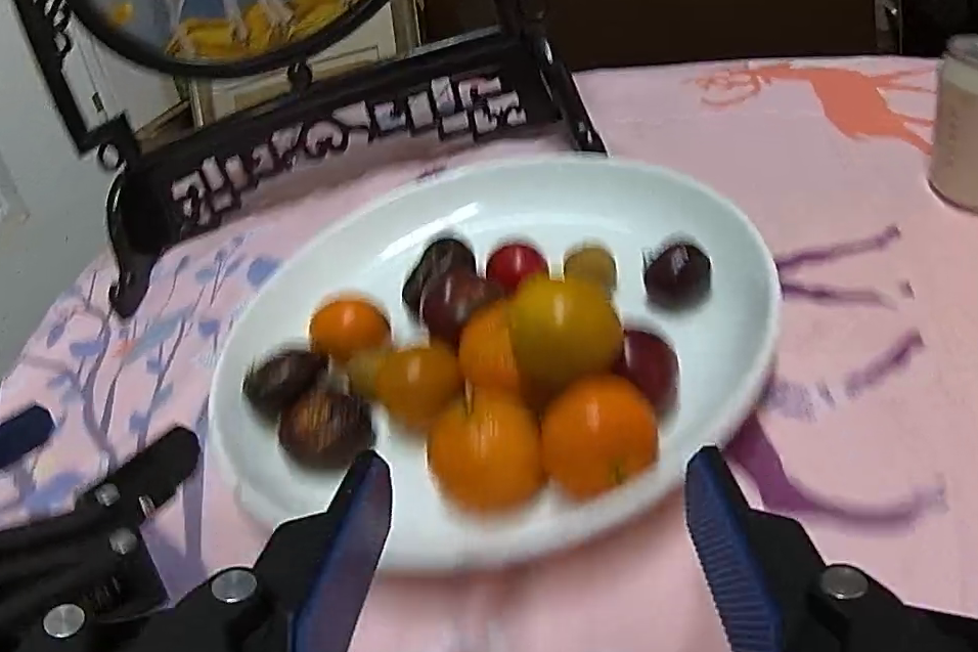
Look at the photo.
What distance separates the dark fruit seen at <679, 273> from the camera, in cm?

27 centimeters.

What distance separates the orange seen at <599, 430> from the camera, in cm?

19 centimeters.

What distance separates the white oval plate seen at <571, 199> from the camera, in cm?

35 centimeters.

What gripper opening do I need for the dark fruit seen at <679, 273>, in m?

0.03 meters.

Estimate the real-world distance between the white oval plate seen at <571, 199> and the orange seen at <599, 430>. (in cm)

19 centimeters.

